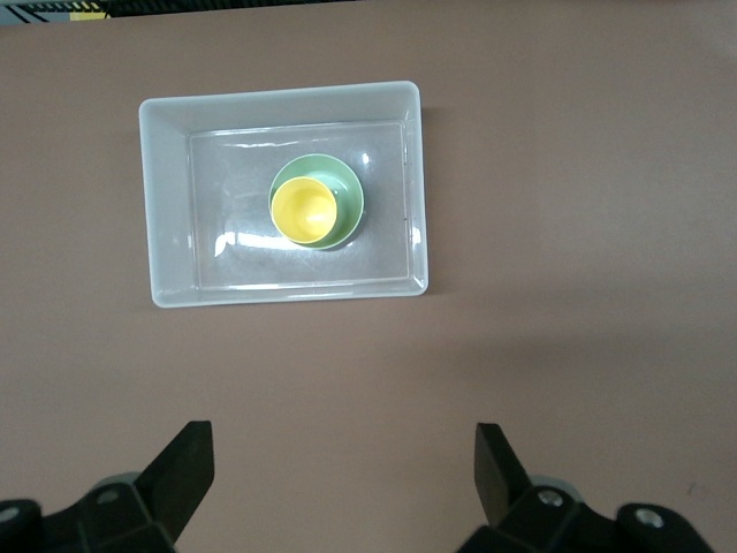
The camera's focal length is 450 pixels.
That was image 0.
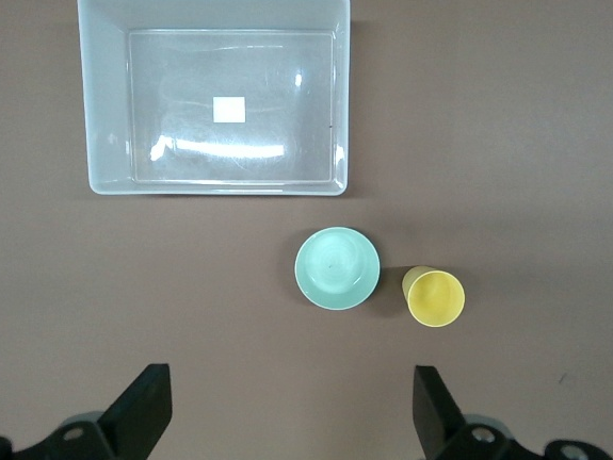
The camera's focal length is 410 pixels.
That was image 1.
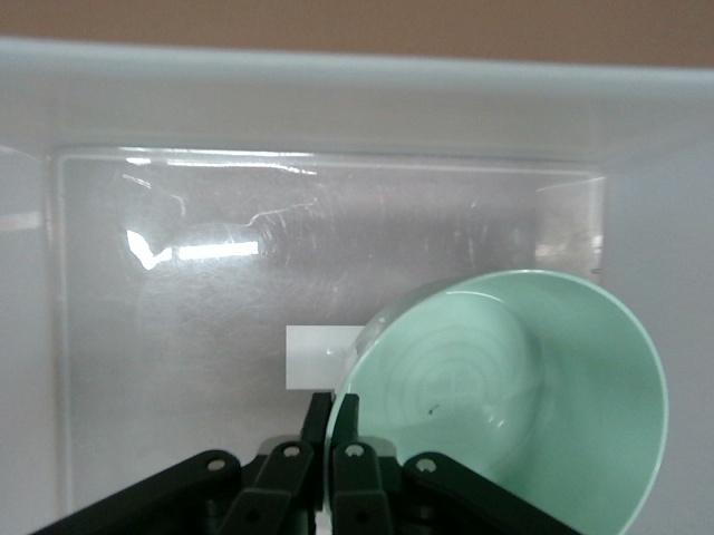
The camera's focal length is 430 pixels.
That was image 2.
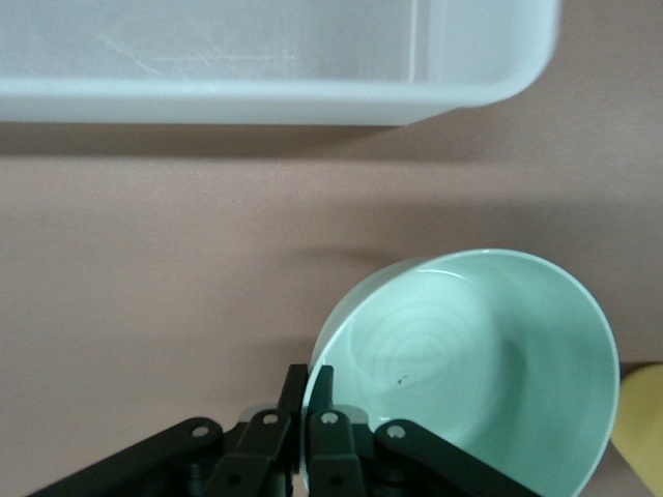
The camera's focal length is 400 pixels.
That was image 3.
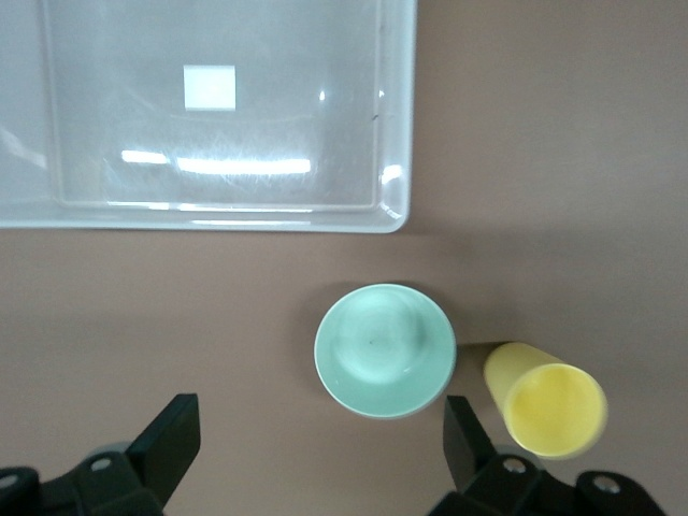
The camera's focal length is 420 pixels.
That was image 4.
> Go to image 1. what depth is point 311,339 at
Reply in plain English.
Depth: 63.6cm.
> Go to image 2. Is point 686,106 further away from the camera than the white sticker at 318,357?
nope
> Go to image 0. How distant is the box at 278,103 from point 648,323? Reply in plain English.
About 55.5cm apart.
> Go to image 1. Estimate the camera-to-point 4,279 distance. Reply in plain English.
It's 63.3cm away.
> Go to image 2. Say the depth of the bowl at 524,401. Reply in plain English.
18.5cm.
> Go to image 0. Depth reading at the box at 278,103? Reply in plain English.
52.1cm from the camera.
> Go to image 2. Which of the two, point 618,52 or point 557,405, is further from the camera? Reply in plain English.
The farther one is point 618,52.
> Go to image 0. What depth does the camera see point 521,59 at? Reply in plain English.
Somewhere near 58.5cm.
